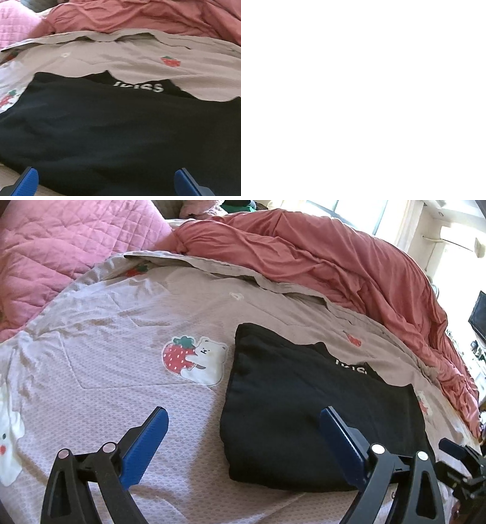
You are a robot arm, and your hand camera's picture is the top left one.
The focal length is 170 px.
Which has the larger depth value, the spot at [51, 141] or the spot at [7, 92]? Reply in plain English.
Between the spot at [51, 141] and the spot at [7, 92], the object deeper in the scene is the spot at [7, 92].
which of the spot at [223, 81] and the garment located at [121, 142] does the camera see from farther away
Reply in plain English.
Checking the spot at [223, 81] against the garment located at [121, 142], the farther from the camera turns out to be the spot at [223, 81].
I'd like to know how much farther the spot at [17, 44] is than the spot at [24, 101] from where the camera is. Reply in plain English.
Depth-wise, the spot at [17, 44] exceeds the spot at [24, 101] by 25.5 cm.
Which is closest to the camera between the spot at [239, 181] and the spot at [101, 122]? Reply in plain English.
Of the spot at [239, 181] and the spot at [101, 122], the lower depth value goes to the spot at [239, 181].
